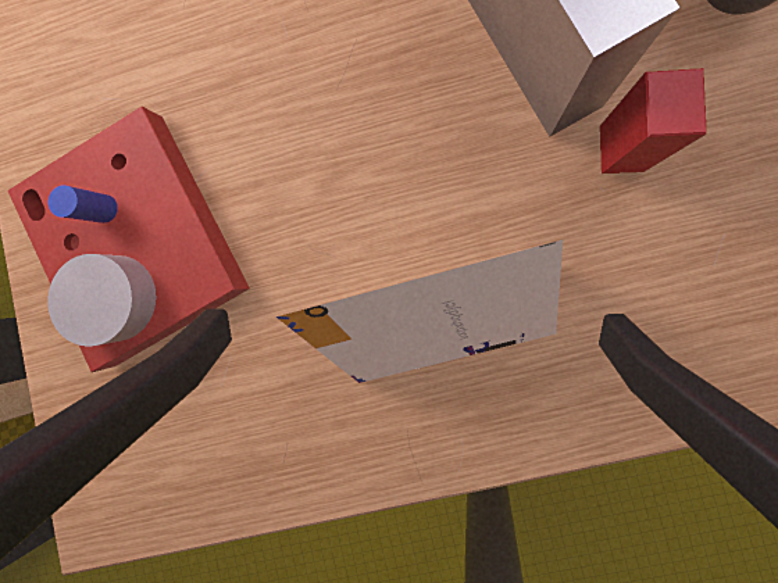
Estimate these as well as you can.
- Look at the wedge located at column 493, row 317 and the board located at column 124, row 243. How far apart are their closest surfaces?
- 0.06 m
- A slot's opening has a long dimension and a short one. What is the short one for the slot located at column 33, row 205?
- 0.01 m
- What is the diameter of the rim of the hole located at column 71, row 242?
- 0.01 m
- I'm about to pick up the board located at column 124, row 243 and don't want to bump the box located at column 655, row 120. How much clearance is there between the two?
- 0.21 m
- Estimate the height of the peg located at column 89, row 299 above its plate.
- 0.02 m
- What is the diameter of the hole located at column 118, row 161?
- 0.01 m
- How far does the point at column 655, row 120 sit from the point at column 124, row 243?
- 0.28 m
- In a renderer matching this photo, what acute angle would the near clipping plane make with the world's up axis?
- 79°
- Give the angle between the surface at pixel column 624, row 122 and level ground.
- 90°
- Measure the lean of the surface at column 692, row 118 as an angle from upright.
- 90°
